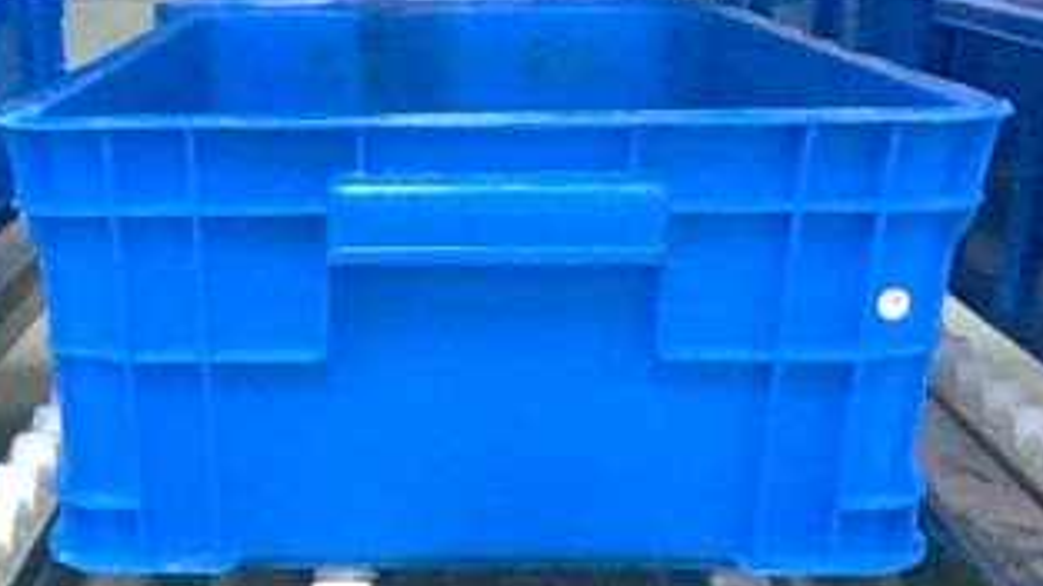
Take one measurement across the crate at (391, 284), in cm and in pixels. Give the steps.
Actual size ≈ 29.1 cm
Opposite edges: (48, 284), (944, 284)
Size in the image = 944 - 48 = 896 px
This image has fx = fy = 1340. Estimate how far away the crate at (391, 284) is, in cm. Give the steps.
Distance from the camera = focal length · actual size / size in the image = 1340 · 29.1 / 896 = 43.5 cm
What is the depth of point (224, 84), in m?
0.806
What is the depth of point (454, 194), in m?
0.404
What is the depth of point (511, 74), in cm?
81.1
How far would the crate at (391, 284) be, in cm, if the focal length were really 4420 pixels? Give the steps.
Distance from the camera = focal length · actual size / size in the image = 4420 · 29.1 / 896 = 143.6 cm
